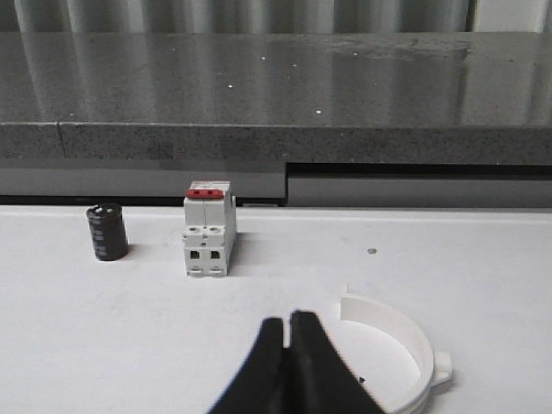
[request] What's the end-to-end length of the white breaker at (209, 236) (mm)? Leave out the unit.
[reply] 84
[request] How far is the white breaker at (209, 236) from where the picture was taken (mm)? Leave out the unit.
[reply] 460
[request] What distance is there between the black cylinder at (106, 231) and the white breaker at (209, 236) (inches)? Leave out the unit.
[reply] 3.9
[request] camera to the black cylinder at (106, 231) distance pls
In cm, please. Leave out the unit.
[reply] 48.4
